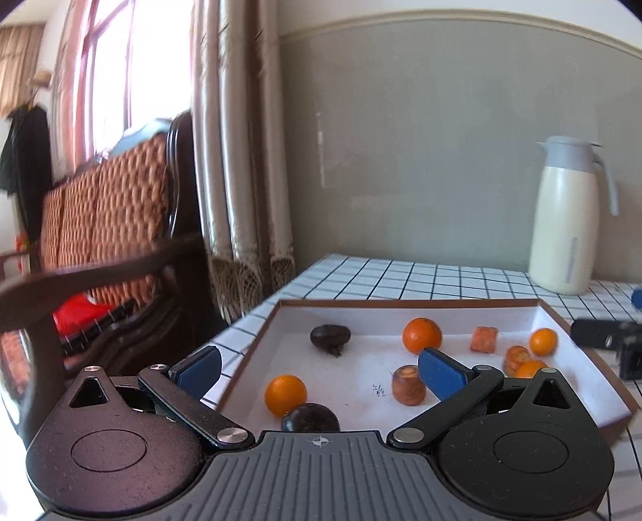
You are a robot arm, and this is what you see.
- the spot at pixel (x=154, y=126) depth from viewpoint: 724 millimetres
- closer one (the spot at pixel (x=413, y=291), the spot at pixel (x=368, y=146)): the spot at pixel (x=413, y=291)
- range to the spot at pixel (x=369, y=245): 667 millimetres
- viewer distance to the spot at pixel (x=453, y=241): 587 millimetres
- Euclidean distance the spot at pixel (x=352, y=147) to the spot at pixel (x=453, y=241): 296 millimetres
